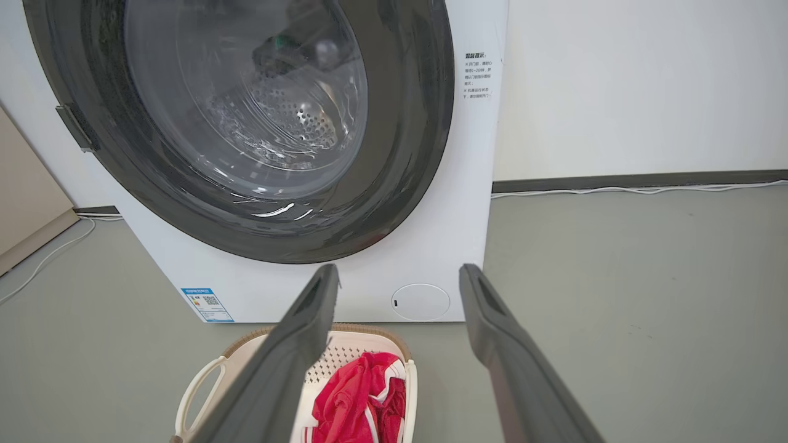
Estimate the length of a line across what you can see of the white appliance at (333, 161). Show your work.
Actual span ≈ 54.6 cm
Edge pixels: (100, 161), (492, 161)
Span in the image = 492 − 100 = 392 px
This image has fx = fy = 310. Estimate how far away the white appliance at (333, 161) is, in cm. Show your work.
Depth = focal length × actual span ÷ span in the image = 310 × 54.6 ÷ 392 = 43.2 cm
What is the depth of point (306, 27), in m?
0.366
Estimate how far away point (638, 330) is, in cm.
55.7
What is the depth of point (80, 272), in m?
0.959
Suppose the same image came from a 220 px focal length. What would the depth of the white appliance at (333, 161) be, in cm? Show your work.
Depth = focal length × actual span ÷ span in the image = 220 × 54.6 ÷ 392 = 30.6 cm
